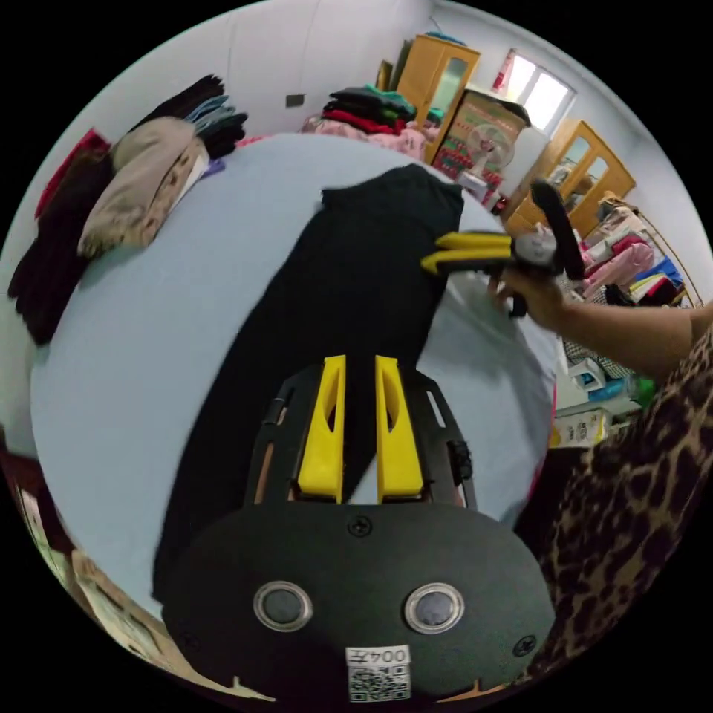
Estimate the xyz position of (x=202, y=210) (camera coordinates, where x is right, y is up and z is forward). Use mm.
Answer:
(-309, 302, 273)

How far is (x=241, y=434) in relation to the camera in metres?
0.175

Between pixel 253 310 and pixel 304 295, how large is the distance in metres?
0.062

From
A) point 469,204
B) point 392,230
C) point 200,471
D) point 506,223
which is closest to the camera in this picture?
point 200,471

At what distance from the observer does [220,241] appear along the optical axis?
0.833 feet

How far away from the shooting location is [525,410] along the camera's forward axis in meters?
0.245

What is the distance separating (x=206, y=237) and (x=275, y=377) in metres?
0.286

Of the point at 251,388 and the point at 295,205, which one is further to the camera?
the point at 295,205

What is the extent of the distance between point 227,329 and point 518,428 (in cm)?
39.7

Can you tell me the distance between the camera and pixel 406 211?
0.325 m

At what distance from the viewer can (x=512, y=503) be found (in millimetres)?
195

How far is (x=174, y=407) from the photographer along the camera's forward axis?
6.74 inches

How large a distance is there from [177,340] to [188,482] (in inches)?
6.39

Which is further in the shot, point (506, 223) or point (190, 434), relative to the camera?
point (506, 223)

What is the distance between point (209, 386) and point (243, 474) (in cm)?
9.8

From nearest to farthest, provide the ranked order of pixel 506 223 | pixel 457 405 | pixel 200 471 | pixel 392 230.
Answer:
pixel 200 471, pixel 457 405, pixel 392 230, pixel 506 223

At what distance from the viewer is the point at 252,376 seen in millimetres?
194

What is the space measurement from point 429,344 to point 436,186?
452 millimetres

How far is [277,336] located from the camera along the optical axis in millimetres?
212

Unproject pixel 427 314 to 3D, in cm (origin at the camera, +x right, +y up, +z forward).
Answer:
(9.1, 6.4, 26.2)

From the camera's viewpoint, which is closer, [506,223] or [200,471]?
[200,471]

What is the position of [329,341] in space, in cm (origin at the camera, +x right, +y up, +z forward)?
(-3.1, 2.4, 21.9)

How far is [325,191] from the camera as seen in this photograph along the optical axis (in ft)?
0.987
